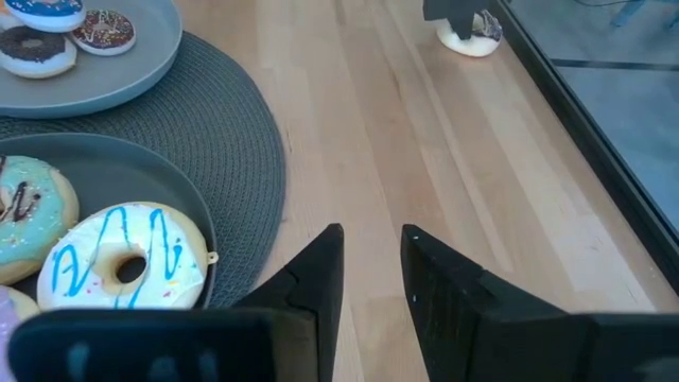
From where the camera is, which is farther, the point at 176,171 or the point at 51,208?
the point at 176,171

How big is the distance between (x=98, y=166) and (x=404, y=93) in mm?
282

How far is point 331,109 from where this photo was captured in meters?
0.328

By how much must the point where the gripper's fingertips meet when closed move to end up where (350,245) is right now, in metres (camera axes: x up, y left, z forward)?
(-0.022, 0.003, 0.146)

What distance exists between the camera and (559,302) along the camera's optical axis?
0.263 meters

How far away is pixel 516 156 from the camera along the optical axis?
1.126ft

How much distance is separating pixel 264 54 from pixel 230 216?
0.627 ft

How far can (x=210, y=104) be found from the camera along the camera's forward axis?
0.300 meters

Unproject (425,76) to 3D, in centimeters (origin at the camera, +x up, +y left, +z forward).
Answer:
(12.9, -9.7, 38.6)

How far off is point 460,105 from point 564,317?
0.361 meters

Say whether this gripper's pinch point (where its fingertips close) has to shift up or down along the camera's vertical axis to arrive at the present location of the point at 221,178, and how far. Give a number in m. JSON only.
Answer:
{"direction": "up", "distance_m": 0.028}

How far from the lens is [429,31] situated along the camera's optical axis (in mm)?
438

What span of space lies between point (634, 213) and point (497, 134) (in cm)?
14.5

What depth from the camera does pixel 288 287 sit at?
6.7cm

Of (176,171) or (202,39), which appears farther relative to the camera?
(202,39)

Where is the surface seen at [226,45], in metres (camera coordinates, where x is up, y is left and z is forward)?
(0.150, 0.117, 0.349)

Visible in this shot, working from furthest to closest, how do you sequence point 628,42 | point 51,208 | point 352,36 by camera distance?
point 628,42, point 352,36, point 51,208

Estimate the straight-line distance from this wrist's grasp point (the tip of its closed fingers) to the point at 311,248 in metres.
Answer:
0.030

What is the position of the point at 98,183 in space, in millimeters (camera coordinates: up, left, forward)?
(6, 169, 237)

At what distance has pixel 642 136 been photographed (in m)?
2.035

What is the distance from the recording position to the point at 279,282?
6.8 cm

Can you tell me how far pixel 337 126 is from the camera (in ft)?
1.042

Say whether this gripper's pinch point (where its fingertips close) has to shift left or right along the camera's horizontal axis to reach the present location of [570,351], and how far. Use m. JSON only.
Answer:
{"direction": "right", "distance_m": 0.016}

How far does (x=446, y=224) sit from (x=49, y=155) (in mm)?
295

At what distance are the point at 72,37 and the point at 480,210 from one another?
380mm

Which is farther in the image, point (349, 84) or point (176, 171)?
point (349, 84)

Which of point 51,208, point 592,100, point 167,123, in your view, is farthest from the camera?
point 592,100
